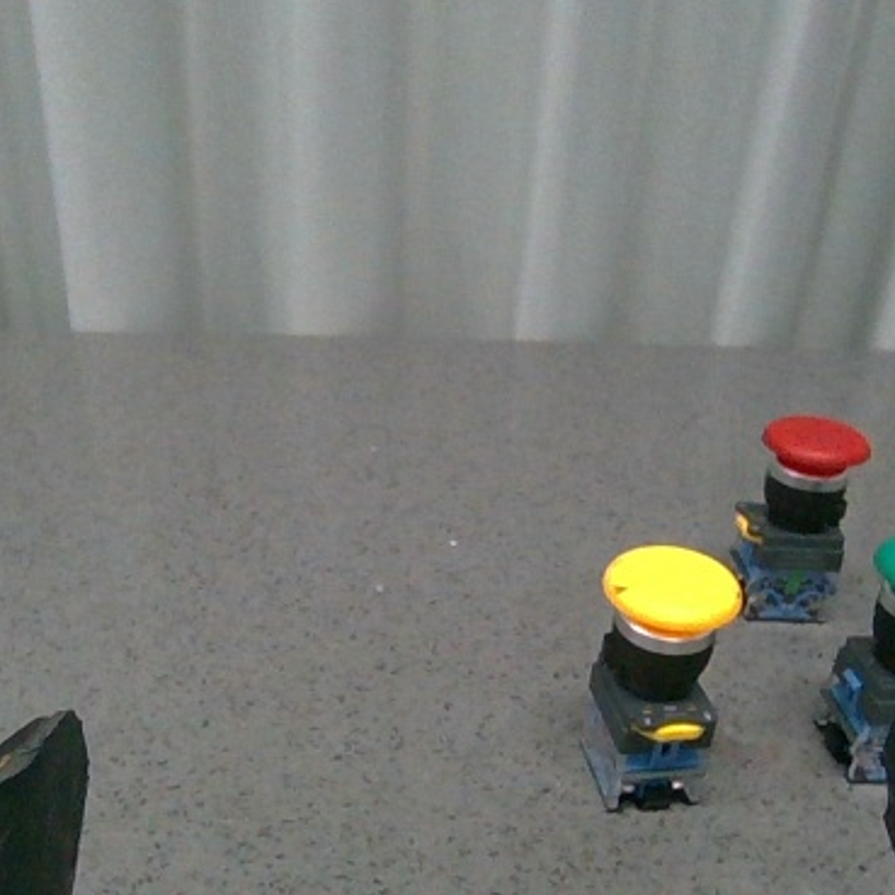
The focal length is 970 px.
<question>Is the yellow button at column 675, row 590 narrow enough to grasp if the fingers open to 4 inches? Return JSON.</question>
<answer>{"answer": true}</answer>
<question>Horizontally in the image, is the red-capped button at column 813, row 445 on the left or the right of the yellow button at column 675, row 590? Return JSON.</question>
<answer>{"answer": "right"}</answer>
<question>Is the red-capped button at column 813, row 445 too wide to be grasped by fingers that can open only to 2.3 inches? Return JSON.</question>
<answer>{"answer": false}</answer>
<question>With respect to the yellow button at column 675, row 590, does the red-capped button at column 813, row 445 appear down or up in the frame? Return JSON.</question>
<answer>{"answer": "up"}</answer>
